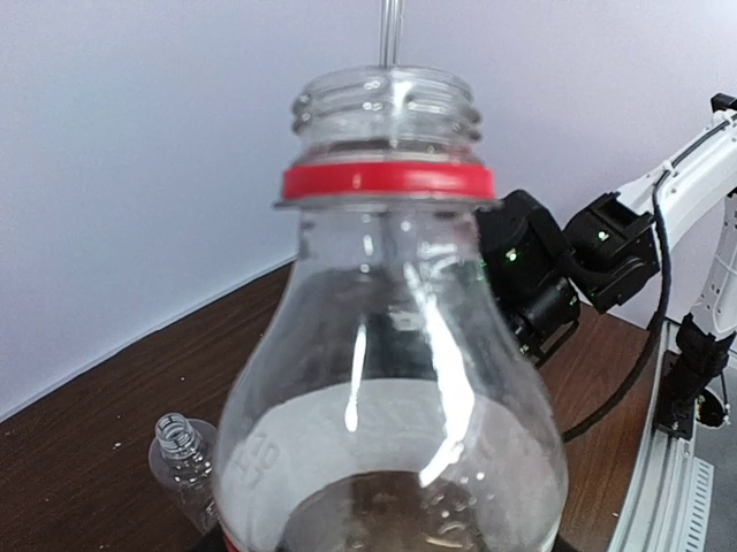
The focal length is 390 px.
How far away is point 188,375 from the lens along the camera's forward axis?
50.8cm

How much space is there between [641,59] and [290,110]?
653mm

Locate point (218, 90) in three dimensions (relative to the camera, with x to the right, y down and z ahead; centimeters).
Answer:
(-26.2, -32.3, 53.9)

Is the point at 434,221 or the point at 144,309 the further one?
the point at 144,309

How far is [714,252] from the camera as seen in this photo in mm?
535

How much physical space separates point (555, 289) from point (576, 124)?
50.4cm

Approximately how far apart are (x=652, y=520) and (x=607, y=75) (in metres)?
0.694

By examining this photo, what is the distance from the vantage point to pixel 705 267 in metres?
0.558

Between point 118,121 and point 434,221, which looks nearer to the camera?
point 434,221

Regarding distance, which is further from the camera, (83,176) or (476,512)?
(83,176)

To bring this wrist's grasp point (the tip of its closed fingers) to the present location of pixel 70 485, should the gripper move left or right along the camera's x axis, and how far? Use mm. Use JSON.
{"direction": "left", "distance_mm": 381}

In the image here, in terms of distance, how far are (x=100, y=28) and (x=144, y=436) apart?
55.4cm

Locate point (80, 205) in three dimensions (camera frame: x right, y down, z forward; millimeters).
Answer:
(-427, -118, 432)

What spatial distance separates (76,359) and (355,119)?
2.191ft

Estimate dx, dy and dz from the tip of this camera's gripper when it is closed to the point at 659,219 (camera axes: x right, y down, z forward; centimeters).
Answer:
(22.4, -10.8, 15.9)

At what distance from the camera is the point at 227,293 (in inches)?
26.80

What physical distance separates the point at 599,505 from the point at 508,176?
0.633 meters

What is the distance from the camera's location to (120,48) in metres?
0.387

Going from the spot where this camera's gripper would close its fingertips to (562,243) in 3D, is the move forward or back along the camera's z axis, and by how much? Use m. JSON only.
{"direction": "forward", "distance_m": 0.178}

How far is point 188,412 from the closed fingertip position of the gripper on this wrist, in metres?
0.454

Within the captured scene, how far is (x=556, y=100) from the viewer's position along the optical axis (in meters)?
0.620

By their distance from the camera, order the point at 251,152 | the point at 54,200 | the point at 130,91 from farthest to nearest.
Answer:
the point at 251,152, the point at 130,91, the point at 54,200

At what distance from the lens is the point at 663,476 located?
366 millimetres

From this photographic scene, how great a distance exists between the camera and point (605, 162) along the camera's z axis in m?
0.613

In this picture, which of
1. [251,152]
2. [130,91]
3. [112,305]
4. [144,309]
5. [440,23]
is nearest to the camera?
[130,91]

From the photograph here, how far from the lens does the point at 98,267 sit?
485 millimetres

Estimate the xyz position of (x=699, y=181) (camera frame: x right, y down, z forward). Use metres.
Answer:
(0.275, -0.092, 0.245)
